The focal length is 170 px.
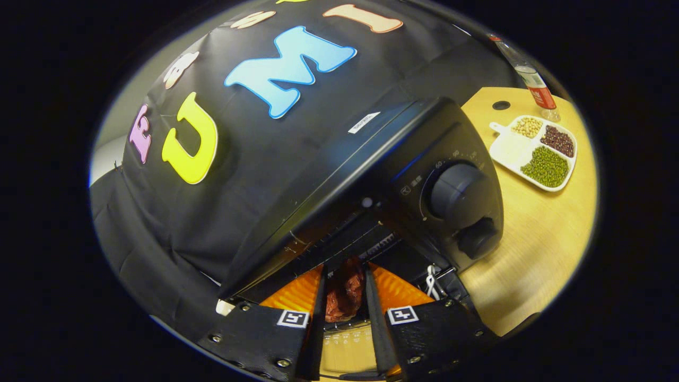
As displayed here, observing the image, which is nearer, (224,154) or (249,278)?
(249,278)

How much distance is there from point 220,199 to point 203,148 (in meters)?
0.216

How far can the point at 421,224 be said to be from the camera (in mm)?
94

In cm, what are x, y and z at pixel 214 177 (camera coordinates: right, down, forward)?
(-43.4, -6.7, 46.2)

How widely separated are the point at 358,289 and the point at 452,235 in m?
0.084

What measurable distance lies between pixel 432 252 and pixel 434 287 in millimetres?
54

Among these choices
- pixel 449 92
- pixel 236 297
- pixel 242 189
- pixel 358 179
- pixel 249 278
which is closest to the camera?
pixel 358 179

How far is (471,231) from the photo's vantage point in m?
0.097

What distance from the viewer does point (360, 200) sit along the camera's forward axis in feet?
0.257

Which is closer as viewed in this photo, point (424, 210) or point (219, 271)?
point (424, 210)

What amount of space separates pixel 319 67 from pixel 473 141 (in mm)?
456

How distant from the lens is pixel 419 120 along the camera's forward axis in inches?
2.39

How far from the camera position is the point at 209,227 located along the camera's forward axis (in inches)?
21.78

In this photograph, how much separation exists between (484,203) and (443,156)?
42mm

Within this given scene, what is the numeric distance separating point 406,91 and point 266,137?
15.89 inches

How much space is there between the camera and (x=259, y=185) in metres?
0.481

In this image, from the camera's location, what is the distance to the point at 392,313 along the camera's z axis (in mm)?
59

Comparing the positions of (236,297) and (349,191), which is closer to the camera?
(349,191)

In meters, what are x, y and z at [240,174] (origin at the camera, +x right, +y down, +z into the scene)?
(-0.317, -0.073, 0.462)

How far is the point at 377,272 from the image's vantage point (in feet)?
0.372

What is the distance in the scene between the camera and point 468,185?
0.211 ft

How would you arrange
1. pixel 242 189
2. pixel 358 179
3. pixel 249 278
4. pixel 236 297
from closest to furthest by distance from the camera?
1. pixel 358 179
2. pixel 249 278
3. pixel 236 297
4. pixel 242 189

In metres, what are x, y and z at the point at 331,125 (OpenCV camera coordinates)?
(-0.025, -0.200, 0.401)
